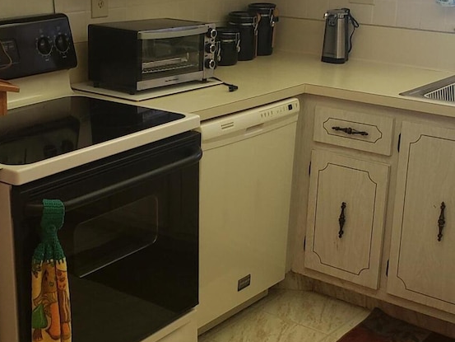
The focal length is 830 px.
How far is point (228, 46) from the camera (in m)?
3.426
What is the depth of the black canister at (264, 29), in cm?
368.0
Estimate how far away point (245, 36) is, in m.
3.559
